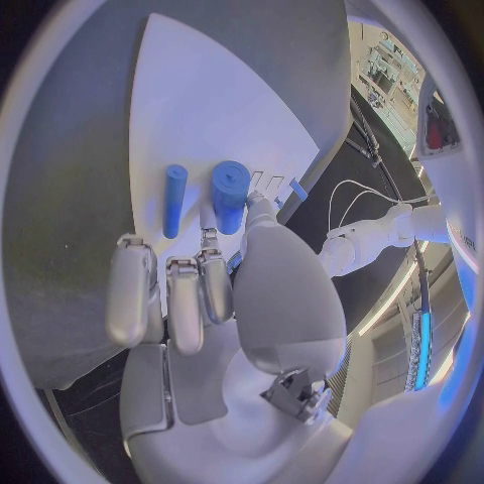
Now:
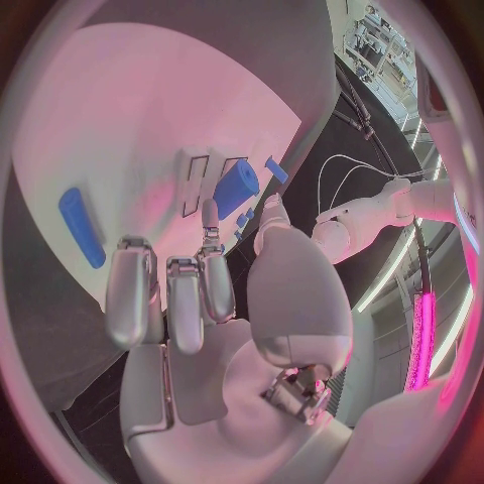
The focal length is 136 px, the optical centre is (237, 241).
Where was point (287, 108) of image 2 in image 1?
[312, 138]
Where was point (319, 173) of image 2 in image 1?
[330, 195]
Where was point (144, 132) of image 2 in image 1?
[232, 140]
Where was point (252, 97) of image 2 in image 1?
[292, 130]
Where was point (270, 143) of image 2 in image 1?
[296, 165]
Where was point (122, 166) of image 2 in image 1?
[211, 159]
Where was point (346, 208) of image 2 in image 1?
[353, 227]
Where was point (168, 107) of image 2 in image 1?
[249, 128]
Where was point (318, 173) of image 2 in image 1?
[330, 195]
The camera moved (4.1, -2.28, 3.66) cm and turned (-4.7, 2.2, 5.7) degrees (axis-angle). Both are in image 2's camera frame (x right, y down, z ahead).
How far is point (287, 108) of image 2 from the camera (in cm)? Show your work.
Same point in image 1: (312, 138)
Lens distortion: too large to triangulate
Depth by eye: about 16.5 cm
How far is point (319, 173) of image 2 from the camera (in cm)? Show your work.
Same point in image 1: (330, 195)
Lens distortion: too large to triangulate
Depth by eye: about 57.3 cm
